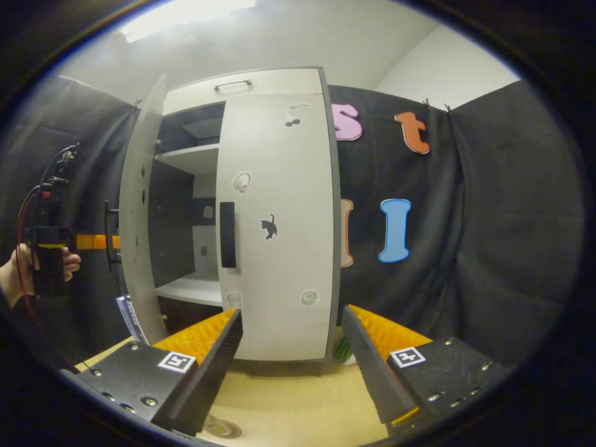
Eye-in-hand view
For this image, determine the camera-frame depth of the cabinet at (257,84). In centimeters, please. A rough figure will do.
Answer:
44cm
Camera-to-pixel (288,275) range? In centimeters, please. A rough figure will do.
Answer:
42cm
